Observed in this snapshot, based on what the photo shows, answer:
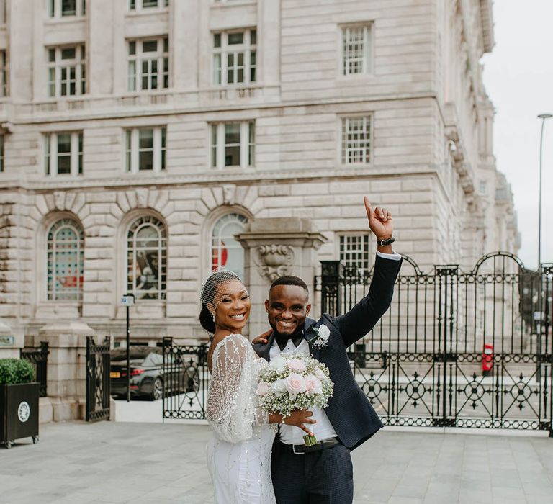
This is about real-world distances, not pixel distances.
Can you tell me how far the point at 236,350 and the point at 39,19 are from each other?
34.6 meters

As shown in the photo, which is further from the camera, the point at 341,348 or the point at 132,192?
the point at 132,192

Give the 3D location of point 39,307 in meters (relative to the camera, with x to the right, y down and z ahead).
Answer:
(-10.27, 2.42, 34.38)

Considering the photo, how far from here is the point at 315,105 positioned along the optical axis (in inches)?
1255

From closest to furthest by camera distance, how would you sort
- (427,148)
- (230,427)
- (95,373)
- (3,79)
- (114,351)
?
(230,427) → (95,373) → (114,351) → (427,148) → (3,79)

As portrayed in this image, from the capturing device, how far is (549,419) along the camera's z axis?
15734 millimetres

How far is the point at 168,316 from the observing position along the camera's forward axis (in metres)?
32.4

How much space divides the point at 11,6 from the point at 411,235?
67.8 feet

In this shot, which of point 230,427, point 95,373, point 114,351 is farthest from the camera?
point 114,351

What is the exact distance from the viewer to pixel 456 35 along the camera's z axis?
4341 centimetres

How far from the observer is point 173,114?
33469mm

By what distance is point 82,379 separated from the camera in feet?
49.8

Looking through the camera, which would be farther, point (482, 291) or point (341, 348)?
point (482, 291)

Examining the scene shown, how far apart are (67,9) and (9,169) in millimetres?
7736

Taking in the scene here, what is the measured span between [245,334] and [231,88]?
64.6 feet

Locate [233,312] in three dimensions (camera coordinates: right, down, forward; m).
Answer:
(-0.24, 0.35, 4.51)

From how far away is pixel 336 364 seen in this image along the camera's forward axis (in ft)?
15.2

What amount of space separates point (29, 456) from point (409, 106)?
23.2m

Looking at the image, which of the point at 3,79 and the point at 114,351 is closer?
the point at 114,351

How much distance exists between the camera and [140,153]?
34.2 m

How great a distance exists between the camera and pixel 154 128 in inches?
1341

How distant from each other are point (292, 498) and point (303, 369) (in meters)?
0.78

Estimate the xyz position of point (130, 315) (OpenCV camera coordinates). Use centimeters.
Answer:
(-603, 260, 3272)
